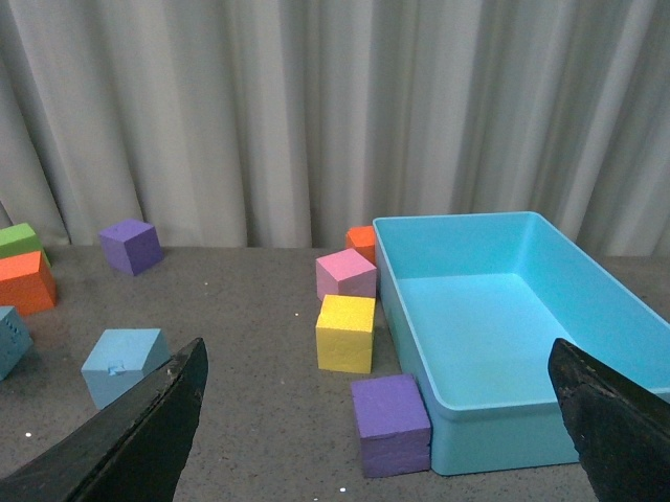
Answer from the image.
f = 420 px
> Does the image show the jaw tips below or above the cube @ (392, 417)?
In the image, the jaw tips are above the cube @ (392, 417).
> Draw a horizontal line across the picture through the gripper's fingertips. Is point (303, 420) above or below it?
Point (303, 420) appears below the gripper's fingertips in the picture.
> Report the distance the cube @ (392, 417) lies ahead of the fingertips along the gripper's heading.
Something like 0.155 m.
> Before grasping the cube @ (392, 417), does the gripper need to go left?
nope
